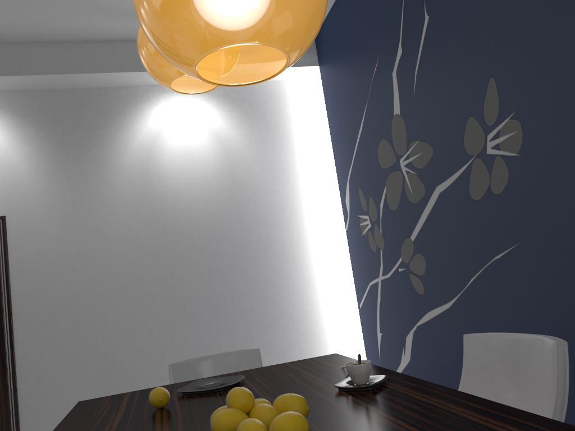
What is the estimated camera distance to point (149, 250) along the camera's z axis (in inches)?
179

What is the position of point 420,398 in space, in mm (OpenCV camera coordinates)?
(354, 485, 1321)

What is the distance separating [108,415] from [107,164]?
3291 millimetres

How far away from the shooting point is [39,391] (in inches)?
163

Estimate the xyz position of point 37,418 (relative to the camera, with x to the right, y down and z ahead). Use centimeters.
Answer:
(-207, 168, 411)

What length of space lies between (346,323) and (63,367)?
2.57 metres

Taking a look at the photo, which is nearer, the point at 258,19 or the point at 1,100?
the point at 258,19

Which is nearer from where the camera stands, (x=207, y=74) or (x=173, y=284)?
(x=207, y=74)

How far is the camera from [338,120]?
4583mm

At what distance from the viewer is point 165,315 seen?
14.7 feet

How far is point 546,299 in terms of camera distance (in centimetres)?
231

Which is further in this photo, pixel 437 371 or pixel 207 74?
pixel 437 371

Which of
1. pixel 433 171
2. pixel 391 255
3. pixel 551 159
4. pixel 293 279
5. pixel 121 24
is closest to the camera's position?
pixel 551 159

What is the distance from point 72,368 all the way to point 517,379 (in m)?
3.62

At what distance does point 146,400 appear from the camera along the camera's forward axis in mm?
1832

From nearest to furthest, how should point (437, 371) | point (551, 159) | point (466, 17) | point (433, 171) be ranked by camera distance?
point (551, 159) → point (466, 17) → point (433, 171) → point (437, 371)

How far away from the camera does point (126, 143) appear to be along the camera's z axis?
4.66 m

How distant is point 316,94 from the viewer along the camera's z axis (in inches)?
205

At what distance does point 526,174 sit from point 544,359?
3.02ft

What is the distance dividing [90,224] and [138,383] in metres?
1.47

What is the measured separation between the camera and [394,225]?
372 cm

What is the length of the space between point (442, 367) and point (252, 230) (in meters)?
2.21

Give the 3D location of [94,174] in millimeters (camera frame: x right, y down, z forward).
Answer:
(-1765, -371, 4542)
